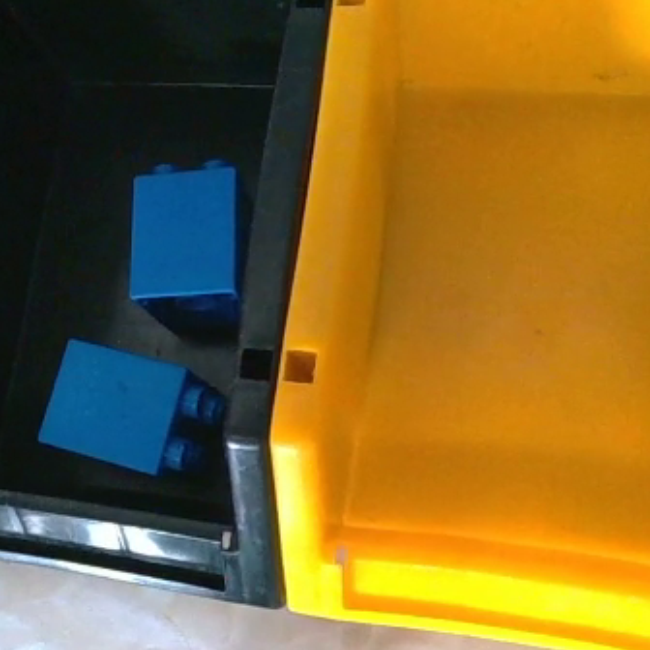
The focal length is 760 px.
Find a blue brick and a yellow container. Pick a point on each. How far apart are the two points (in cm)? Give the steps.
Blue brick: pixel (130, 411), depth ~ 21.7 cm
Yellow container: pixel (583, 420), depth ~ 22.1 cm
Gap across the image ~ 13.1 cm
Depth gap = 22.1 - 21.7 = 0.4 cm
Total distance = sqrt(gap across the image**2 + depth gap**2) = sqrt(13.1**2 + 0.4**2) = 13.1 cm
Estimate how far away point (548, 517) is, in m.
0.22
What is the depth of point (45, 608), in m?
0.25
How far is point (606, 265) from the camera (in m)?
0.23
